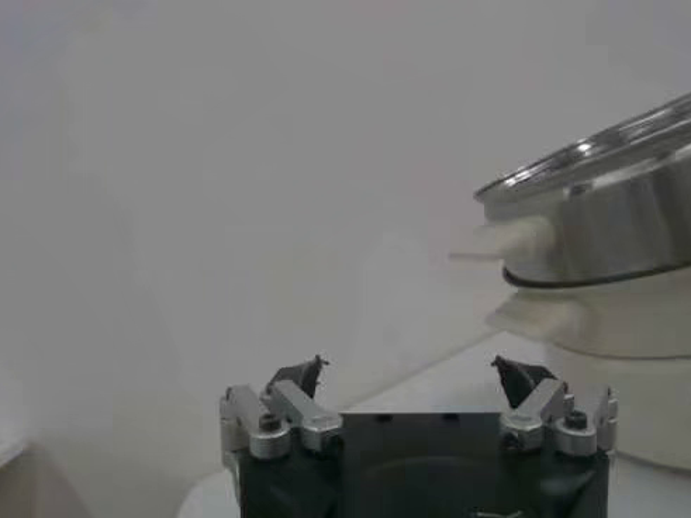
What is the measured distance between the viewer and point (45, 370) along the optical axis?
62.5 centimetres

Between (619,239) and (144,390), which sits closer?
(619,239)

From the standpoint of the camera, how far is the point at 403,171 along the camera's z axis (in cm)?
63.0

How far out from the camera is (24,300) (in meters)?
0.61

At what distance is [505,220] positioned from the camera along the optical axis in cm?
30.0

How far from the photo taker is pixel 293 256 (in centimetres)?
63.2

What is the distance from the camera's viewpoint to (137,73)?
1.910 feet

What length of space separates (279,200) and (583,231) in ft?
1.42

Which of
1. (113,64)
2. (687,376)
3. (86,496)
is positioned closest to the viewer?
(687,376)

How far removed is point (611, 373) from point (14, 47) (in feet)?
2.28

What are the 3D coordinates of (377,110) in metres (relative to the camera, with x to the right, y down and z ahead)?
(0.045, -0.198, 0.617)

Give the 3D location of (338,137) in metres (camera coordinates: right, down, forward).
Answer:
(-0.008, -0.161, 0.617)

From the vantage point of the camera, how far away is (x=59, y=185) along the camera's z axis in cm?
59.3

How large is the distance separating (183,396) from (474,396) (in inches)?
15.30

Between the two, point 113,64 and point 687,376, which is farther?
point 113,64

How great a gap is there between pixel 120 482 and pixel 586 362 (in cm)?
63.6

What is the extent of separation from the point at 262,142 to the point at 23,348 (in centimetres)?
40.0

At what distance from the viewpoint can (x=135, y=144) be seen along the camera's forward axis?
1.948ft

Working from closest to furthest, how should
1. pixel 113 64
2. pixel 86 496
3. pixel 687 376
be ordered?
pixel 687 376 < pixel 113 64 < pixel 86 496

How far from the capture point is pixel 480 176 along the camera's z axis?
64.0 cm

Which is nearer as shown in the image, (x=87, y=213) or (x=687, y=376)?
(x=687, y=376)

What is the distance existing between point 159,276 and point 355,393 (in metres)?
0.31

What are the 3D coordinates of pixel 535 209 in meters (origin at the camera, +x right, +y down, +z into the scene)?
(0.117, -0.031, 0.276)
